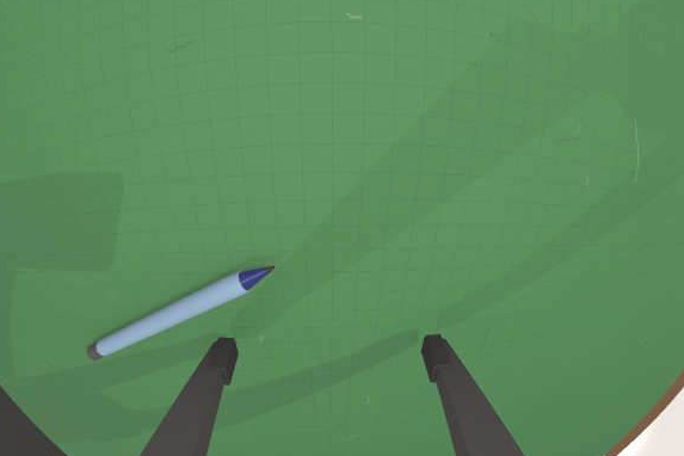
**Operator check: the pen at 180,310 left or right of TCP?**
Left.

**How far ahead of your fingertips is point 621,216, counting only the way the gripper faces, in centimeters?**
0.7 cm.

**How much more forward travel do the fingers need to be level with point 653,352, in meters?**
0.015 m.

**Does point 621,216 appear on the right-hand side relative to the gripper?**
Yes.

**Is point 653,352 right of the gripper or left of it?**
Right.

